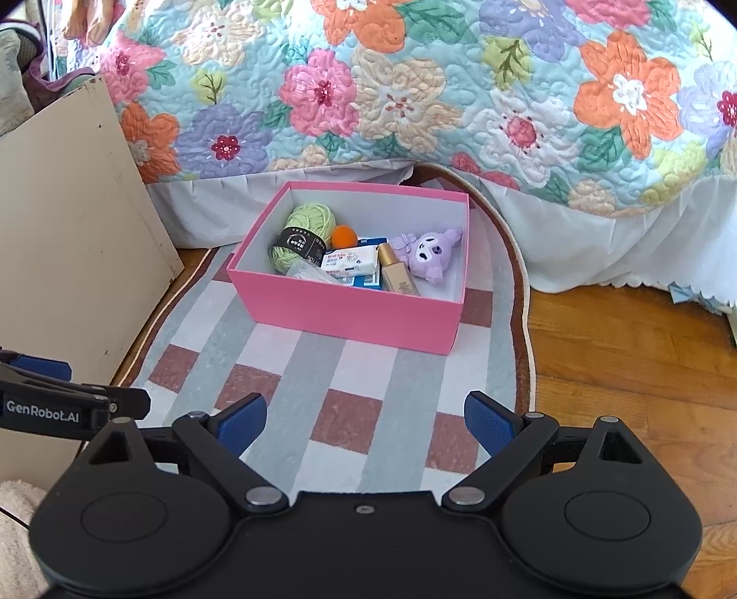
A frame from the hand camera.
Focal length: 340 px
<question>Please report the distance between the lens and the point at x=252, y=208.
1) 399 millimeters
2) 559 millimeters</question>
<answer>2) 559 millimeters</answer>
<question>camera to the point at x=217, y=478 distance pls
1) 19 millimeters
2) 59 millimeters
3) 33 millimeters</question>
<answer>2) 59 millimeters</answer>
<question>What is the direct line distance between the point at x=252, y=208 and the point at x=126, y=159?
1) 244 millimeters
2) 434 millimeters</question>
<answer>1) 244 millimeters</answer>
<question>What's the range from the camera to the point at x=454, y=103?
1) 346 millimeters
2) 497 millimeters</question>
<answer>1) 346 millimeters</answer>
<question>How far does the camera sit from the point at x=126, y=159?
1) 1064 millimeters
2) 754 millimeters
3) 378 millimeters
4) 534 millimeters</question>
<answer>3) 378 millimeters</answer>
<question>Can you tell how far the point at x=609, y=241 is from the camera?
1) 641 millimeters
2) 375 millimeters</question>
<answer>2) 375 millimeters</answer>
